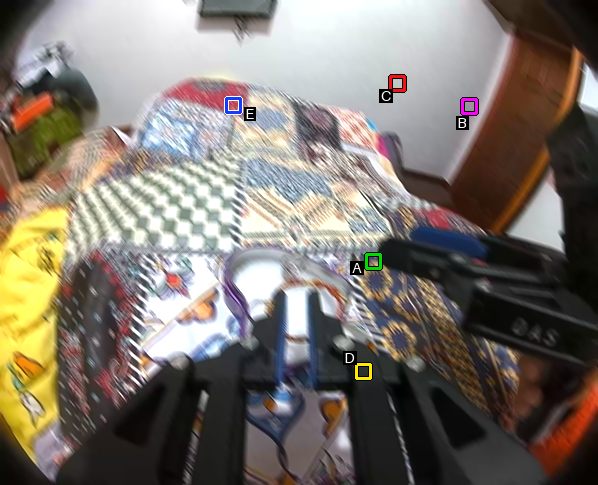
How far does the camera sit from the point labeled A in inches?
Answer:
9.3 inches
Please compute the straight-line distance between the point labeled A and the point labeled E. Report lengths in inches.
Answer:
22.5 inches
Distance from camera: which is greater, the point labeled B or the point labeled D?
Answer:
The point labeled B
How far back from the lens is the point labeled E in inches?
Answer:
21.4 inches
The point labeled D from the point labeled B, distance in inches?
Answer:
89.6 inches
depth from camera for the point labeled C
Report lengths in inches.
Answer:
47.3 inches
